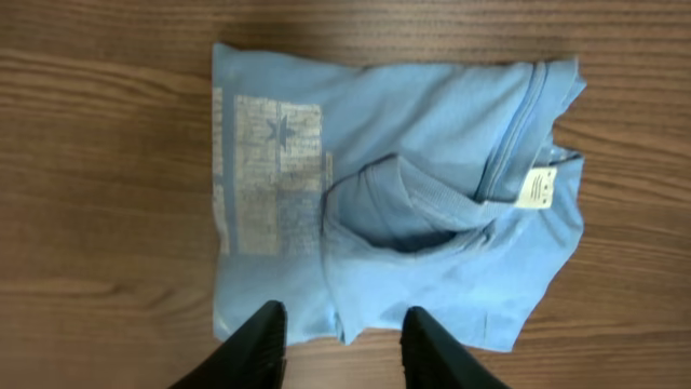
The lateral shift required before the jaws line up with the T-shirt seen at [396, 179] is 0.03 m to the right.
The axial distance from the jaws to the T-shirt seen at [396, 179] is 0.12 m.
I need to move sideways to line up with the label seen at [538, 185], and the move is 0.12 m to the right.
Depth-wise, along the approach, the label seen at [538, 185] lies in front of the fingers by 0.13 m.
